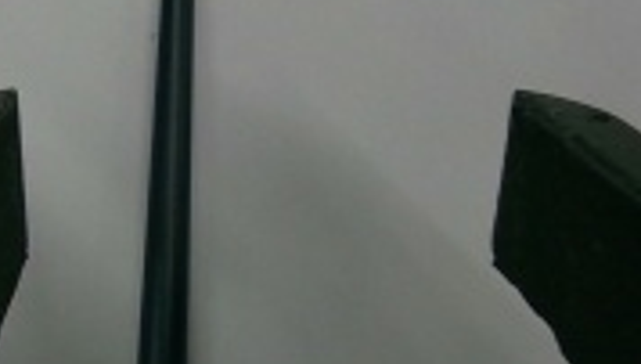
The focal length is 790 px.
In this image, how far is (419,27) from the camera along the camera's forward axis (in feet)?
0.487

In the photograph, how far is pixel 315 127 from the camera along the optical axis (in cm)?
14.3

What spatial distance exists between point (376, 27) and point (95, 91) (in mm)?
53

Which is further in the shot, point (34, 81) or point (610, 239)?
point (34, 81)

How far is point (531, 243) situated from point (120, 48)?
0.079 m

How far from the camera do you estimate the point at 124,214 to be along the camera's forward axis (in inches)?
5.28

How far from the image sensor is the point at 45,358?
0.426 ft

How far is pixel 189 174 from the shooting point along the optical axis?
0.136 metres

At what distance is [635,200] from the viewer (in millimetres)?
78

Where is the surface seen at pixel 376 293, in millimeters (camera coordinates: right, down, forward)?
(9, 19, 143)

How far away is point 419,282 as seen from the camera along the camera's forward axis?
0.144 metres

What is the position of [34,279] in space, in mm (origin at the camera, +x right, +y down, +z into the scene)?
(-49, 17, 130)

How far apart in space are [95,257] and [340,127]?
4.9cm

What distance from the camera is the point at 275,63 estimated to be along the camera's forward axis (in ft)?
0.466

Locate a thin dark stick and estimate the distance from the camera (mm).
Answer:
[167,203], 133 mm

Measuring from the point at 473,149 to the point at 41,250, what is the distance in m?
0.079
